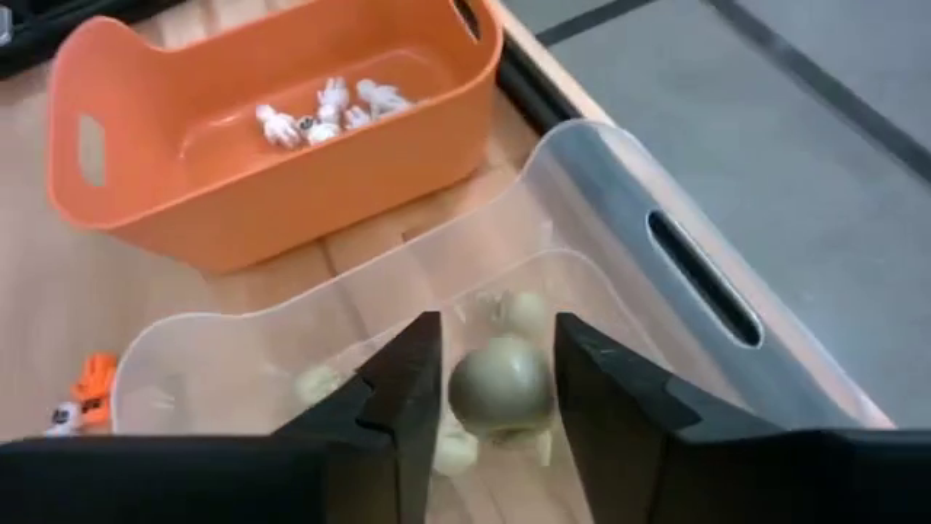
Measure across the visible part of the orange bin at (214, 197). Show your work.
Physical size ≈ 19.5 cm
Edges: (48, 153), (489, 118)
Size in the image = sqrt((489 - 48)^2 + (153 - 118)^2) = 442 px
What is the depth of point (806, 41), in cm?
139.7
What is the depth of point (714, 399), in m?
0.068
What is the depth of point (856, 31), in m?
1.392
